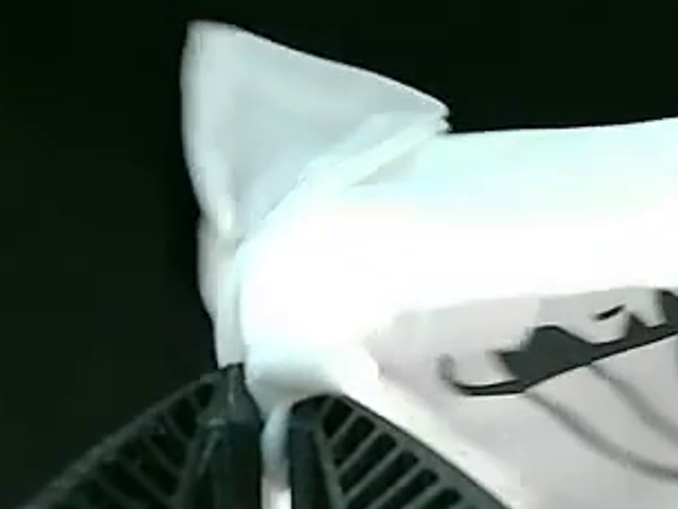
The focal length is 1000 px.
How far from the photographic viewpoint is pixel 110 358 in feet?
1.103

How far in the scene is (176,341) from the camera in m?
0.333

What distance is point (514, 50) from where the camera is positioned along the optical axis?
1.090 feet

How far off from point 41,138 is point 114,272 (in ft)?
0.175

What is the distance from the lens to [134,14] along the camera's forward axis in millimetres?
352

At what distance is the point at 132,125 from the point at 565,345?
168 millimetres

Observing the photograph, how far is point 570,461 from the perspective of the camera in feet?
0.847

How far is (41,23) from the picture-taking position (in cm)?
35.5

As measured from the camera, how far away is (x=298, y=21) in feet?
1.129

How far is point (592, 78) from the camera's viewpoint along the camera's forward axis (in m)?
0.326

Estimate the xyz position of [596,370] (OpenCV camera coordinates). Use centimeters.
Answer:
(6.9, 3.1, 26.5)

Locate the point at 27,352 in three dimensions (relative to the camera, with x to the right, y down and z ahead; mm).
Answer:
(-104, 33, 340)

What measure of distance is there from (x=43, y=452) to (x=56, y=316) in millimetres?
45

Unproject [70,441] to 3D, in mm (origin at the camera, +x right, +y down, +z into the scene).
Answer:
(-88, 61, 333)

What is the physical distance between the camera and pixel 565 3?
13.10 inches

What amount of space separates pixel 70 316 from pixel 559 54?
0.605 feet
